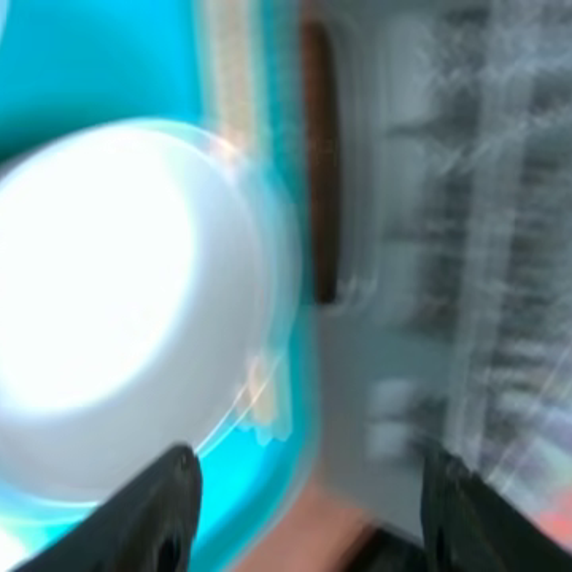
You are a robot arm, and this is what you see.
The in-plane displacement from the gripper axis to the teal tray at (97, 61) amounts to 70 mm to the left and 65 mm up.
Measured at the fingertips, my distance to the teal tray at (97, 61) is 148 mm.
